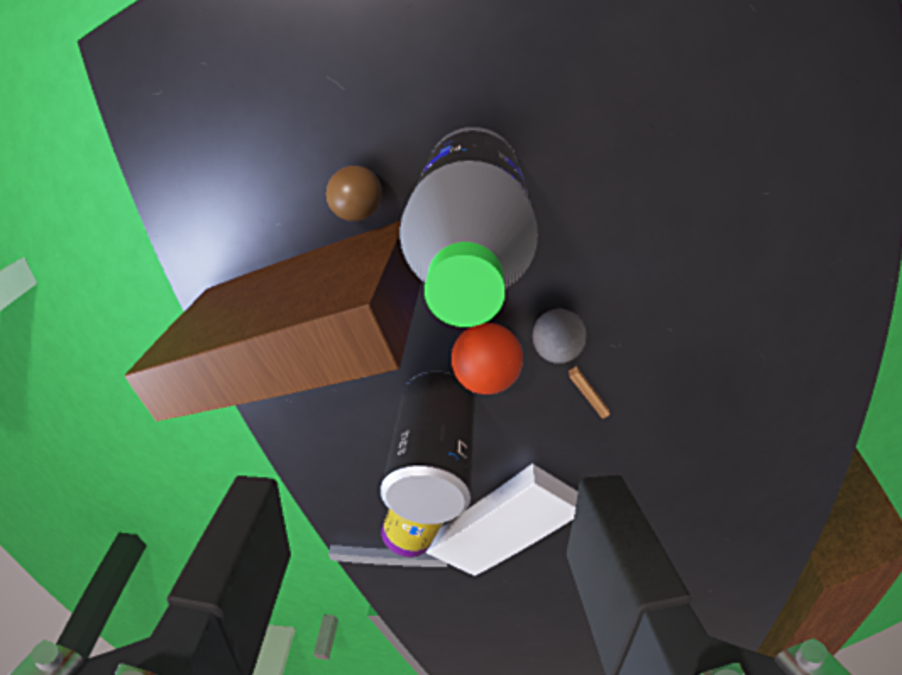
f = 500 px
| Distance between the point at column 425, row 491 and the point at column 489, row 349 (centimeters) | 11 centimeters |
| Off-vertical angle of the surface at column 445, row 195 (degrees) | 28° |
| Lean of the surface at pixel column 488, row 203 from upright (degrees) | 28° |
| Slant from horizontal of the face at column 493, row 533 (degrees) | 0° |
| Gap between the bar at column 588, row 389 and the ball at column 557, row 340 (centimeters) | 3 centimeters |
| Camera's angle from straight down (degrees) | 33° |
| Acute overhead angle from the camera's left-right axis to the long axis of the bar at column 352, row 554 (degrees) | 4° |
